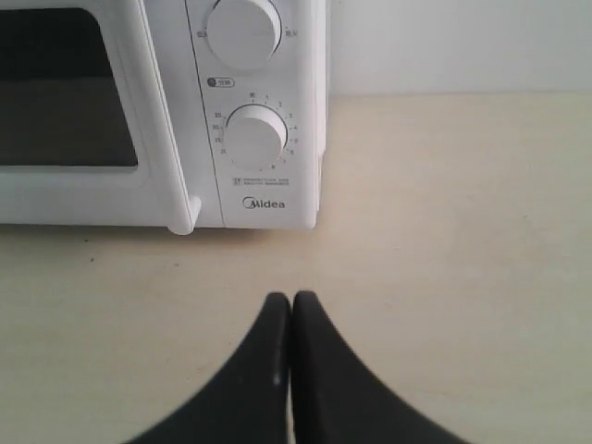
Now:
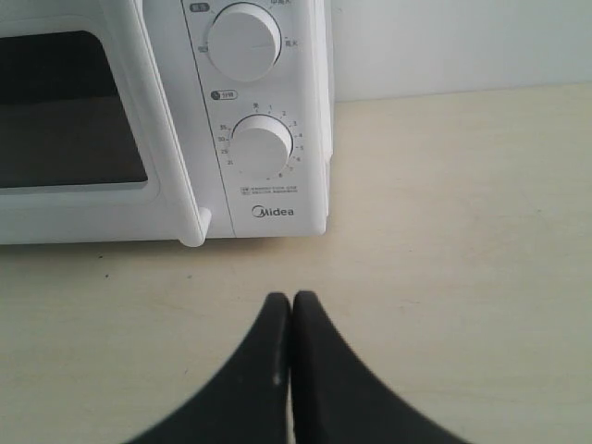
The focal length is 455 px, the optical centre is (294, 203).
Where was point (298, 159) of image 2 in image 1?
[291, 152]
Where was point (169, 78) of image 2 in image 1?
[165, 62]
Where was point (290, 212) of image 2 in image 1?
[281, 205]
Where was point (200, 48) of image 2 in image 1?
[198, 33]
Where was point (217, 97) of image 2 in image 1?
[214, 84]
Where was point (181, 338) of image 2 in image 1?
[165, 326]
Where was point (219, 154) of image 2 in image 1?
[213, 143]
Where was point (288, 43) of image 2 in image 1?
[288, 33]
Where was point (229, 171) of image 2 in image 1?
[222, 160]
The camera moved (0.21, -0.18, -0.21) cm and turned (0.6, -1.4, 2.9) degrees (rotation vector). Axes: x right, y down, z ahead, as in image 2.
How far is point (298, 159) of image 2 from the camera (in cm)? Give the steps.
Match in image 1: (291, 152)
Lens distortion: small
With the camera's turn undone = (291, 152) rotated by (-0.6, 1.4, -2.9) degrees = (300, 157)
Shift in x = 300 − 298 = 2 px, too small to triangulate
Depth by eye ≈ 33.6 cm
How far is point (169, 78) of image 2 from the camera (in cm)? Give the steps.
Match in image 1: (165, 62)
Lens distortion: small
With the camera's turn undone = (165, 62) rotated by (-0.6, 1.4, -2.9) degrees = (171, 74)
Shift in y = 74 − 78 = -4 px, too small to triangulate
Depth by eye ≈ 31.4 cm
